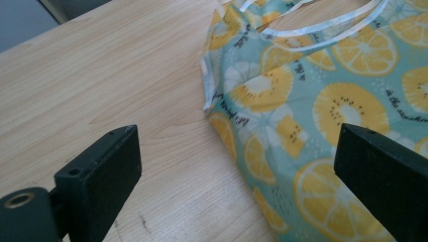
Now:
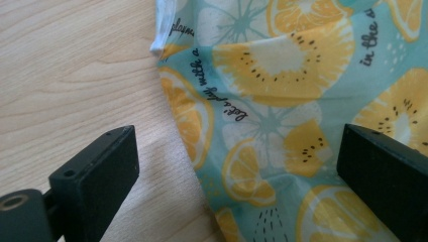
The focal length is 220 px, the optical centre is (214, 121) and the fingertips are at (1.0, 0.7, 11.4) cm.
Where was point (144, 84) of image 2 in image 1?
[202, 135]
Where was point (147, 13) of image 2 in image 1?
[200, 94]
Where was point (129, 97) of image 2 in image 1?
[193, 144]
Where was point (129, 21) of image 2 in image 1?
[189, 100]
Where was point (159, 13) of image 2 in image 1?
[206, 91]
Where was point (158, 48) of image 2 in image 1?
[207, 108]
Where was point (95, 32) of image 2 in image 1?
[170, 108]
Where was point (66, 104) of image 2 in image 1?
[156, 151]
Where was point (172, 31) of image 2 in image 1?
[213, 98]
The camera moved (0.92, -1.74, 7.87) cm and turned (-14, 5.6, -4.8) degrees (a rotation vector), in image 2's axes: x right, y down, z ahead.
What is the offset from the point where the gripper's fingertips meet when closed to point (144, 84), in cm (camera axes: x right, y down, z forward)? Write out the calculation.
In image 1: (202, 135)
Lens distortion: small
Corrected for the turn = (202, 135) rotated by (14, -5.6, 4.8) degrees = (181, 79)
Shift in x = 181 − 144 = 37 px
Pixels from centre = 181 − 214 = -33 px
Depth = (focal length × move right − pixels from centre × move ahead) / shift = (220 × 0.92 − (-33) × 7.87) / 37 = (202.4 − (-259.71)) / 37 = 462.11 / 37 = 12.5 cm
Right of the camera = (x − centre x) × depth / focal length = (144 − 214) × 12.5 / 220 = -4.0 cm
Down from the camera = (y − centre y) × depth / focal length = (84 − 121) × 12.5 / 220 = -2.1 cm
Offset = (right, down, depth) − fingertips = (-4.0, -2.1, 12.5) − (1.0, 0.7, 11.4) = (-5.0, -2.8, 1.1) cm
Would the fingertips close on that exact spot? no
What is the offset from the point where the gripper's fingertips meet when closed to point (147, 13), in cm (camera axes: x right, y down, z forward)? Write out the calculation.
In image 1: (200, 94)
Lens distortion: small
Corrected for the turn = (200, 94) rotated by (14, -5.6, 4.8) degrees = (181, 34)
Shift in x = 181 − 147 = 34 px
Pixels from centre = 181 − 214 = -33 px
Depth = (focal length × move right − pixels from centre × move ahead) / shift = (220 × 0.92 − (-33) × 7.87) / 34 = (202.4 − (-259.71)) / 34 = 462.11 / 34 = 13.6 cm
Right of the camera = (x − centre x) × depth / focal length = (147 − 214) × 13.6 / 220 = -4.1 cm
Down from the camera = (y − centre y) × depth / focal length = (13 − 121) × 13.6 / 220 = -6.7 cm
Offset = (right, down, depth) − fingertips = (-4.1, -6.7, 13.6) − (1.0, 0.7, 11.4) = (-5.1, -7.4, 2.2) cm
Would the fingertips close on that exact spot? no
